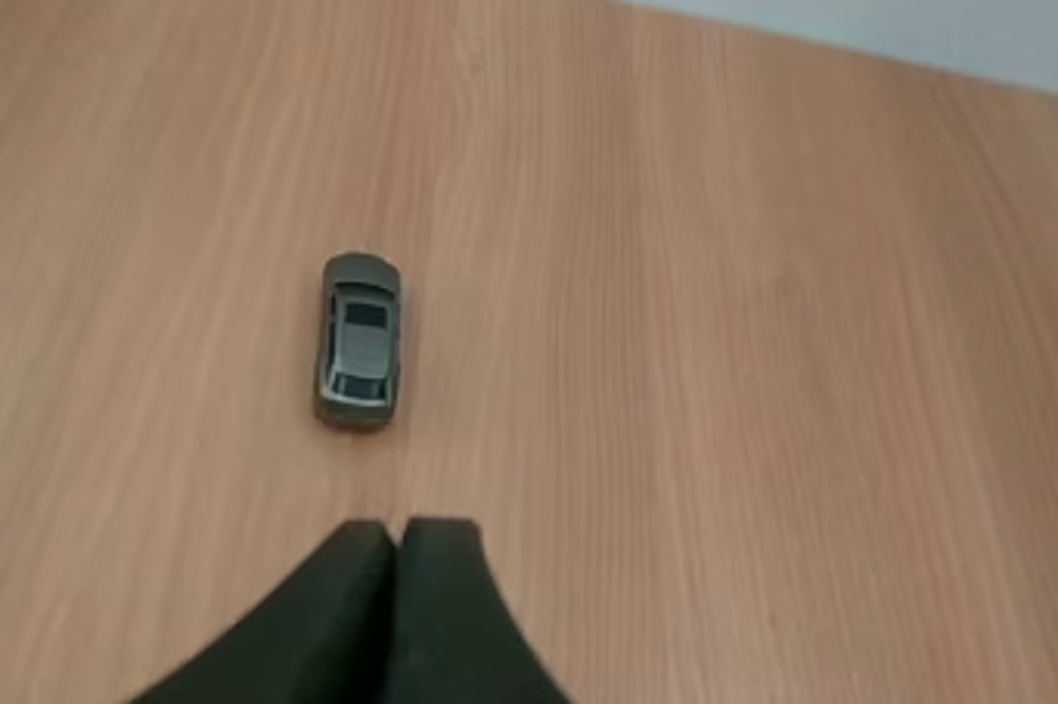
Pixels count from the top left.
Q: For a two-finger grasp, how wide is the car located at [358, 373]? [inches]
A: 1.0 inches, roughly.
